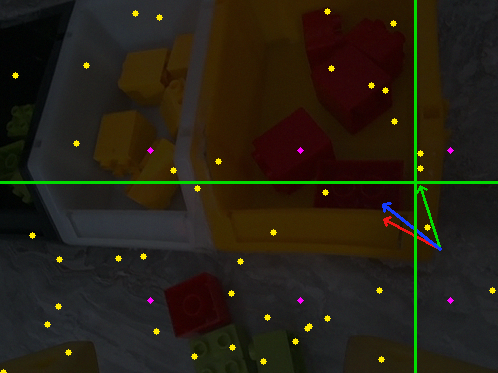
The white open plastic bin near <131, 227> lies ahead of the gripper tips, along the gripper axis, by 0.170 meters.
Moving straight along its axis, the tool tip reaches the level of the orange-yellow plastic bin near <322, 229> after 0.124 meters.
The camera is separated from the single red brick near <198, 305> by 0.260 meters.
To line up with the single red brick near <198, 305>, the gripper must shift left.
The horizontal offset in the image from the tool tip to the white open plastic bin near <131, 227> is 0.057 meters left.
